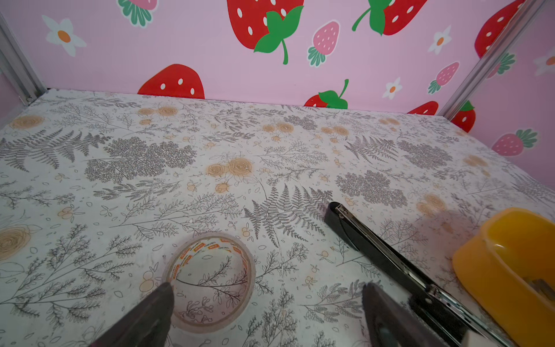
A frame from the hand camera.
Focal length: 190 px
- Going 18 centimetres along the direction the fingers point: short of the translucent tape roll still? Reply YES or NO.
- NO
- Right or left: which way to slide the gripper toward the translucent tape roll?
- Left
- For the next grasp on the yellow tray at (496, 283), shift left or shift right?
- Right
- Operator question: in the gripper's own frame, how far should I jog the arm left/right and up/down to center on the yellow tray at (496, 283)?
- Right by 25.9 centimetres; down by 10.6 centimetres
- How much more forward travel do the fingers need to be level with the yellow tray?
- 8.3 centimetres
